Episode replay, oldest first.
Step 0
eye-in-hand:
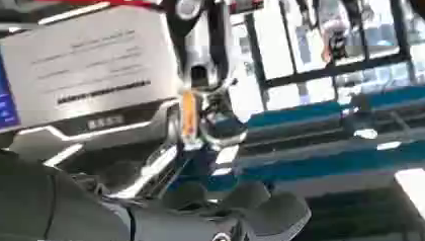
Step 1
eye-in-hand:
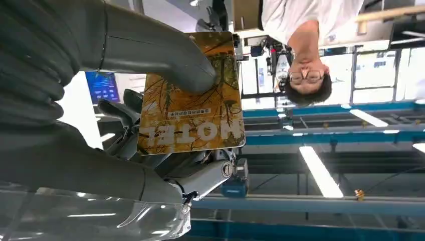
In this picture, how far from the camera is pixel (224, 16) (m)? 1.86 meters
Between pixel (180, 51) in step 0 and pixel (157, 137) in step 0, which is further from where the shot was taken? Pixel (157, 137) in step 0
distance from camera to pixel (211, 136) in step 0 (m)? 2.02 meters
